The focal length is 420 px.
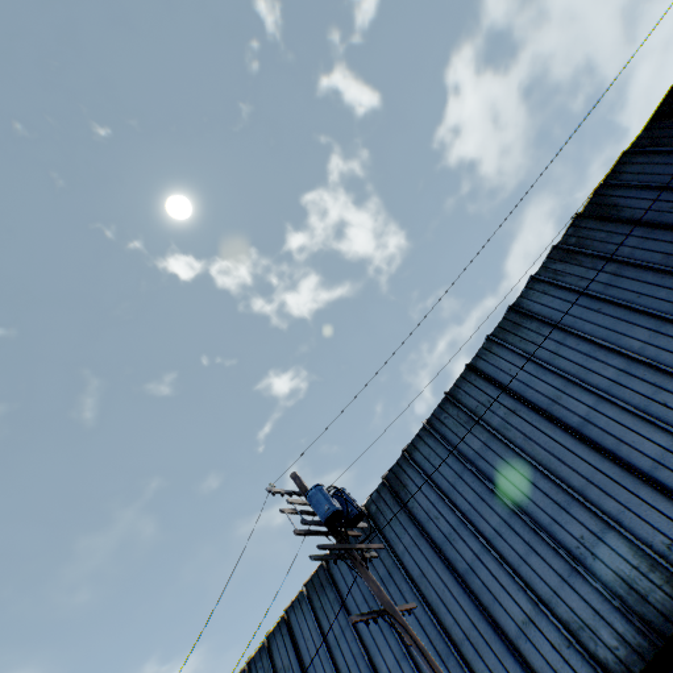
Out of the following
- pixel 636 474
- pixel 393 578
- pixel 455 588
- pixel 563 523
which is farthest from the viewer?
pixel 393 578

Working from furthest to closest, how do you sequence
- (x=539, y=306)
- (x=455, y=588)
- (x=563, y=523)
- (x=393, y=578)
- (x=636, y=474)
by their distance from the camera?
(x=539, y=306), (x=393, y=578), (x=455, y=588), (x=563, y=523), (x=636, y=474)

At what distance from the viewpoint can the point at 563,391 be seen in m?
13.0

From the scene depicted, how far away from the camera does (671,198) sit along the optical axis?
1348cm

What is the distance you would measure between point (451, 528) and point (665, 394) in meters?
7.66

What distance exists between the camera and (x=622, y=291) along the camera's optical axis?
13177 mm

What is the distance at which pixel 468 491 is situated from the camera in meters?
13.8

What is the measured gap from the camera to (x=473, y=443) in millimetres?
14586

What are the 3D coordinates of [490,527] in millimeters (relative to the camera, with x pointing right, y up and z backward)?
(4913, -6064, -12652)

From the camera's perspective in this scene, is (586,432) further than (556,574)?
Yes

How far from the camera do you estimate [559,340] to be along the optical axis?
1402 cm

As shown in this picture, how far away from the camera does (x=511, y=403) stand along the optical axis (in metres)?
14.2

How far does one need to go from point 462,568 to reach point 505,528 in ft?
6.23

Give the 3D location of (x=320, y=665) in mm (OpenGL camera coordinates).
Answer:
(-548, -12158, -14862)

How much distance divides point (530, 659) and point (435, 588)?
11.2 feet

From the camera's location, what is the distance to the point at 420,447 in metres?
16.3

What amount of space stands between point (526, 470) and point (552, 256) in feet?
27.6

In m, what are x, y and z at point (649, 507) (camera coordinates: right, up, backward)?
(7.98, -4.35, -9.87)

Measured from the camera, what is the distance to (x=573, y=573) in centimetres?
1040

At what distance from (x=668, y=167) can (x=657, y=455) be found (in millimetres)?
10144

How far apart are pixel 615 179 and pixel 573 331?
21.3ft

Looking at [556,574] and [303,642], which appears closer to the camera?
[556,574]

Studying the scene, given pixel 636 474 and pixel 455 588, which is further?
pixel 455 588
